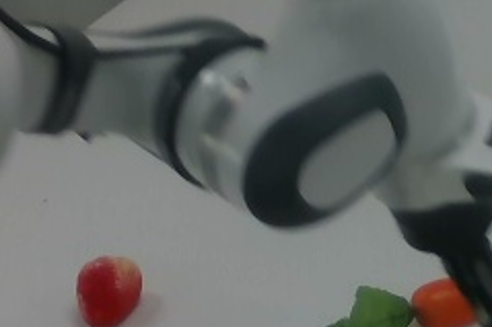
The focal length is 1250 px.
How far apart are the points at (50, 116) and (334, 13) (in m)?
0.176
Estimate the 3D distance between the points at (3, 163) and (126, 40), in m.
0.183
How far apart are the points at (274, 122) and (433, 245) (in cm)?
19.6
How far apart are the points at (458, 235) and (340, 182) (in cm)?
14.7
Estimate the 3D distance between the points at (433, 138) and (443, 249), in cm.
10.4
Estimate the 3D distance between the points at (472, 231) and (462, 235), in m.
0.008
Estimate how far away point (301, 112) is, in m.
0.709
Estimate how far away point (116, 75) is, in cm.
75.1
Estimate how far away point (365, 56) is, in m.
0.730
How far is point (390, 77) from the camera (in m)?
0.746
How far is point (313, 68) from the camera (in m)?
0.716
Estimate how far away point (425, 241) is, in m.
0.862
